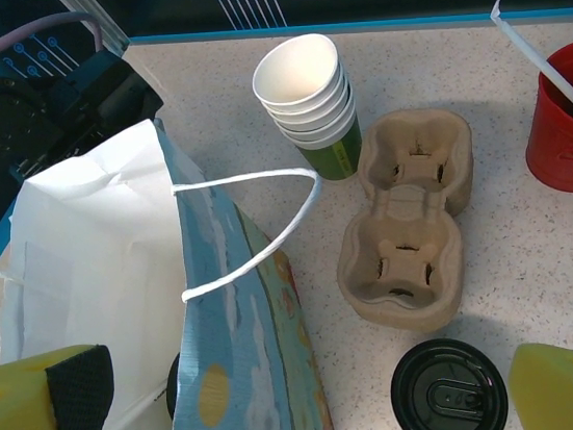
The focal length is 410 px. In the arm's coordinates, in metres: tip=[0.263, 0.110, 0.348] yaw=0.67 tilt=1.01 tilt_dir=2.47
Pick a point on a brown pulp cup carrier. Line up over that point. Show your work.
Brown pulp cup carrier: at (399, 274)
Where the gripper would land: (426, 420)
Gap right in the image ≈ -0.005 m
Gap up in the image ≈ 0.125 m
Image right, in the arm's axes = (cos(yaw), sin(yaw)) = (cos(0.67), sin(0.67)) = (0.784, 0.621)
Image up, in the arm's axes = (-sin(yaw), cos(yaw)) = (-0.621, 0.784)
Move = gap right · image right + gap up · image up = -0.005 · (0.784, 0.621) + 0.125 · (-0.621, 0.784) = (-0.082, 0.095) m
New position = tip + move = (0.263, 0.110) + (-0.082, 0.095) = (0.181, 0.205) m
Distance to move = √((-0.082)² + 0.095²) = 0.125 m
Already lined up (within 0.02 m)? 0.125 ≥ 0.02, so no
